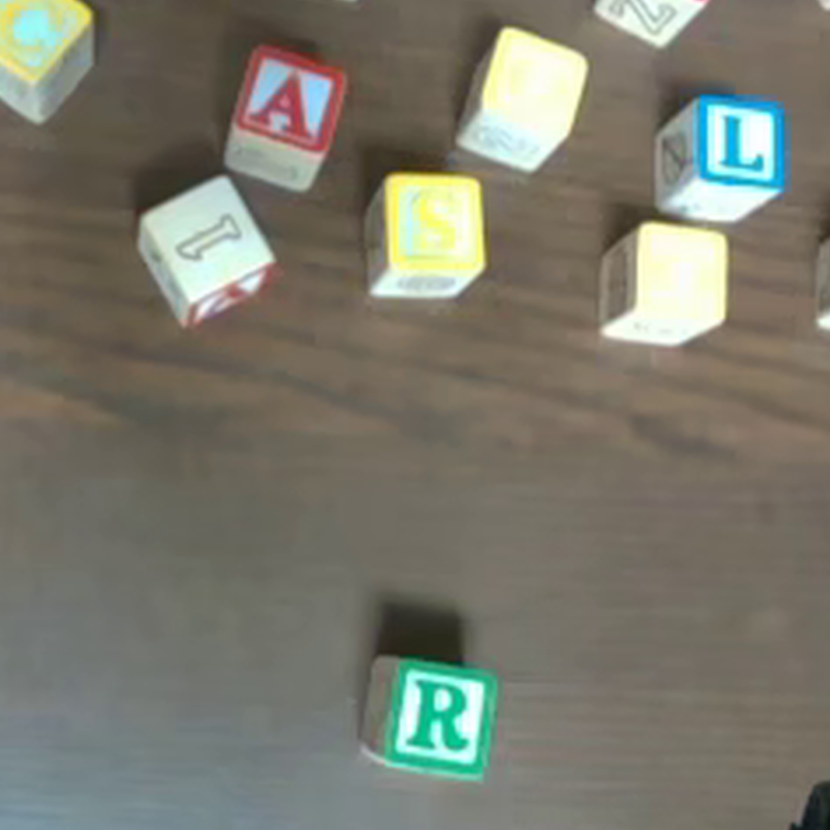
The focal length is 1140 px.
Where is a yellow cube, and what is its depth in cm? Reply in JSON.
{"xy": [663, 271], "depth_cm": 35.6}
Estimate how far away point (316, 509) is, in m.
0.36
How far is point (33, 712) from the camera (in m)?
0.34
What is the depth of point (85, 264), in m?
0.36
